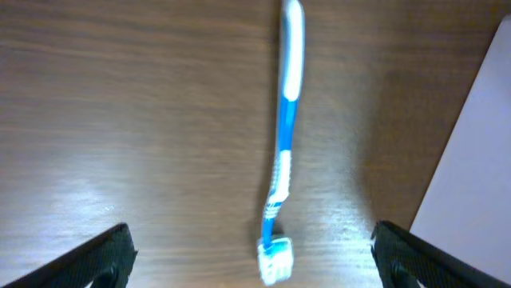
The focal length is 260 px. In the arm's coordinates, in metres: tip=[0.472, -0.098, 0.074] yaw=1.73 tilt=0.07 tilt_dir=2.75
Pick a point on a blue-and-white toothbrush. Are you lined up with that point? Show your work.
Blue-and-white toothbrush: pixel (275, 256)
Spot straight below the gripper: (251, 150)
Offset right in the picture ≈ 0.018 m
Offset up in the picture ≈ -0.083 m
Picture right, in the arm's axes = (cos(yaw), sin(yaw)) = (cos(1.73), sin(1.73)) = (-0.159, 0.987)
Picture up, in the arm's axes = (-sin(yaw), cos(yaw)) = (-0.987, -0.159)
Move = offset right × picture right + offset up × picture up = 0.018 × (-0.159, 0.987) + (-0.083) × (-0.987, -0.159) = (0.079, 0.031) m
New position = tip + move = (0.472, -0.098) + (0.079, 0.031) = (0.551, -0.067) m
Length of the move = √(0.079² + 0.031²) = 0.085 m
Lined up (within 0.02 m)? 0.085 ≥ 0.02, so no
